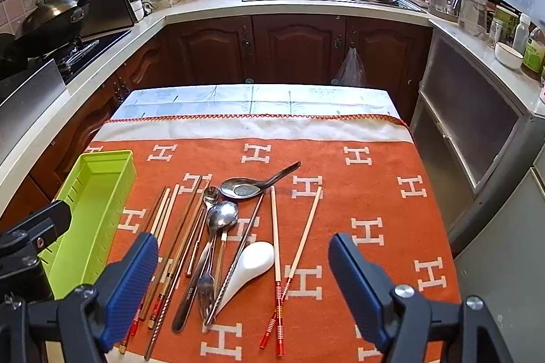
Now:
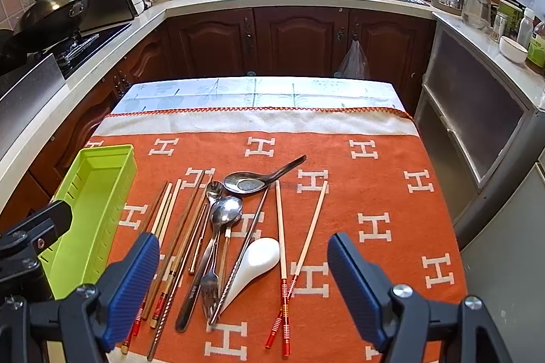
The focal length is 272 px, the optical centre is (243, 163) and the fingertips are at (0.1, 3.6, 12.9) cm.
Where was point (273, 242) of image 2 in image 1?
[268, 246]
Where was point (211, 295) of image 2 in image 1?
[207, 297]
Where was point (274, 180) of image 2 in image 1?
[269, 186]
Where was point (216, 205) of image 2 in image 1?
[213, 209]
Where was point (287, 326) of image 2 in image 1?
[281, 327]
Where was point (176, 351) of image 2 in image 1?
[173, 351]
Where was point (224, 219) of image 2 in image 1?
[221, 223]
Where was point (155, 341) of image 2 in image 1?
[152, 341]
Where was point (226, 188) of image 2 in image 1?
[222, 194]
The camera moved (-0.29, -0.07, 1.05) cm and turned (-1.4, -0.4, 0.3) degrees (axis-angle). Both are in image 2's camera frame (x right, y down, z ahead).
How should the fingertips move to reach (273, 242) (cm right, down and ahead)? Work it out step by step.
In image 1: (268, 246)
Lens distortion: small
With the camera's turn undone = (268, 246) rotated by (1.4, 0.4, -0.3) degrees = (270, 239)
Shift in x = 270 - 273 = -3 px, too small to triangulate
Depth by eye: about 32.0 cm
Right of the camera: about 3.7 cm
Down from the camera: about 9.7 cm
From the fingertips = (right, down, depth) - fingertips = (3.7, 9.7, 32.0) - (0.1, 3.6, 12.9) = (3.6, 6.1, 19.1) cm
Between the fingers? no
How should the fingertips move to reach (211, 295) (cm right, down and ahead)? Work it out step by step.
In image 1: (207, 297)
Lens distortion: too large to triangulate
Depth by eye: about 27.6 cm
Right of the camera: about -3.6 cm
Down from the camera: about 14.7 cm
From the fingertips = (right, down, depth) - fingertips = (-3.6, 14.7, 27.6) - (0.1, 3.6, 12.9) = (-3.7, 11.1, 14.7) cm
Between the fingers? no
